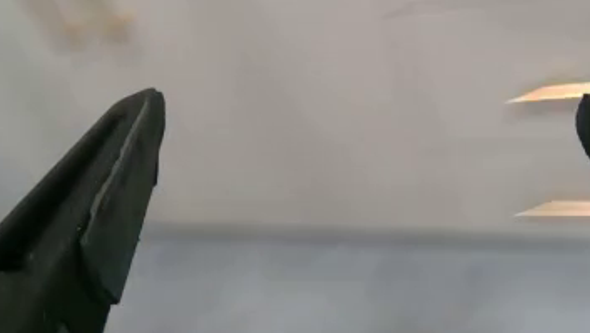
Depth to the point at <386, 129>, please. Roughly is fine. Around 0.66 meters
Depth to the point at <62, 84>, please. Roughly is fine. Around 0.75 meters
Depth to the point at <440, 286>, please. Roughly is fine. Around 0.88 meters
Depth to the point at <24, 102>, please. Roughly is fine. Around 0.81 meters
Depth to the point at <29, 169>, please. Roughly is fine. Around 0.95 meters
Depth to the point at <176, 288>, please. Roughly is fine. Around 1.06 meters
